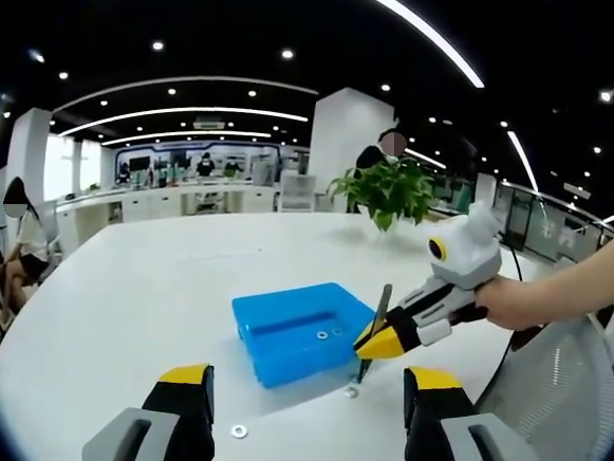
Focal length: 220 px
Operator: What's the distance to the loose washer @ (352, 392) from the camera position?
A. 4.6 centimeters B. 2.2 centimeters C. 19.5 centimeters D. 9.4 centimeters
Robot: C
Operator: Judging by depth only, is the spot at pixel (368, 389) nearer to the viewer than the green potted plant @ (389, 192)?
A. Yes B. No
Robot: A
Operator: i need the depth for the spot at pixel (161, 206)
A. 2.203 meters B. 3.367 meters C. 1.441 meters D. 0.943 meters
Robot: A
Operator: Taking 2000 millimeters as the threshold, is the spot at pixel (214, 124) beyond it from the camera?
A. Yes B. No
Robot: A
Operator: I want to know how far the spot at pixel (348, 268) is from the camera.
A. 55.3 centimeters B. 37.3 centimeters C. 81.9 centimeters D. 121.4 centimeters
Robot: A
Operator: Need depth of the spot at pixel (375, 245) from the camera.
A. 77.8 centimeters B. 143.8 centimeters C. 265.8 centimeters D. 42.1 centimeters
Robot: A
